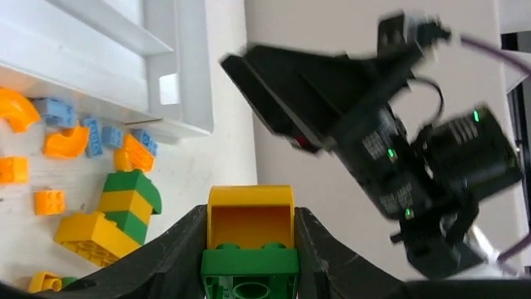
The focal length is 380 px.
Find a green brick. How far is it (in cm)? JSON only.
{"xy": [127, 220], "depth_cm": 30.0}
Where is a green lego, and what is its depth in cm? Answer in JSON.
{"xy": [249, 283], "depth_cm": 12.9}
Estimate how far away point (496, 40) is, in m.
0.80
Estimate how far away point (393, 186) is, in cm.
31.8
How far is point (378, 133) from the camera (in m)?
0.29
